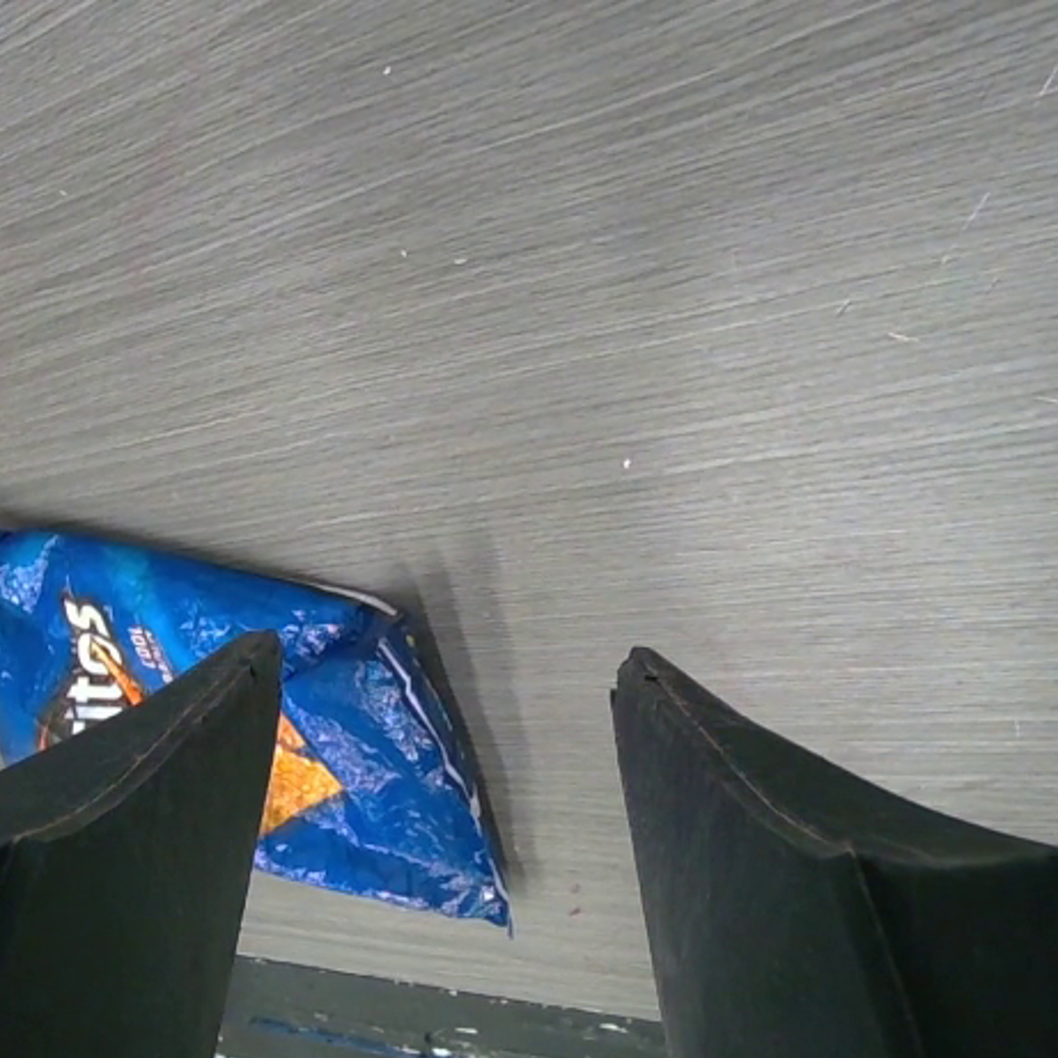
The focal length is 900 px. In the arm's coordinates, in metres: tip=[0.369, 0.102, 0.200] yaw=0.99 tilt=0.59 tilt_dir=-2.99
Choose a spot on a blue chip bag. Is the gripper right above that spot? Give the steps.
Blue chip bag: pixel (76, 625)
Going straight down, the gripper lands at: (674, 387)
Gap right in the image ≈ -0.273 m
Gap up in the image ≈ -0.145 m
Image right, in the arm's axes = (cos(yaw), sin(yaw)) = (cos(0.99), sin(0.99)) = (0.549, 0.836)
Image up, in the arm's axes = (-sin(yaw), cos(yaw)) = (-0.836, 0.549)
Move = gap right × image right + gap up × image up = -0.273 × (0.549, 0.836) + (-0.145) × (-0.836, 0.549) = (-0.029, -0.308) m
Goal = tip + move = (0.369, 0.102) + (-0.029, -0.308) = (0.340, -0.206) m
Distance to move = √((-0.029)² + (-0.308)²) = 0.309 m
Lined up (within 0.02 m)? 0.309 ≥ 0.02, so no
